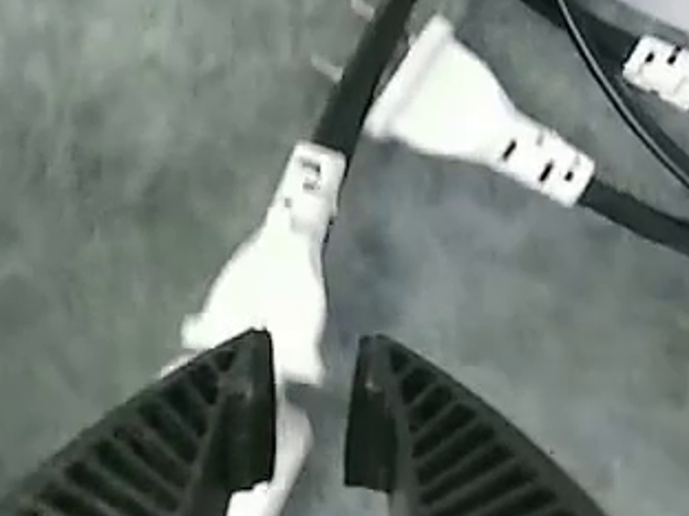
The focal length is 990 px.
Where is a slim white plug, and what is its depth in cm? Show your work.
Pixel: (442, 106)
Opposite edges: (397, 71), (585, 186)
Apparent size = √((585 - 397)² + (186 - 71)²) = 220 px
True size ≈ 3.9 cm
Distance from the camera = focal length × true size / apparent size = 990 × 3.9 / 220 = 17.6 cm
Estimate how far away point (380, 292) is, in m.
0.19
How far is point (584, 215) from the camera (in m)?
0.19
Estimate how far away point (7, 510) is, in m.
0.09
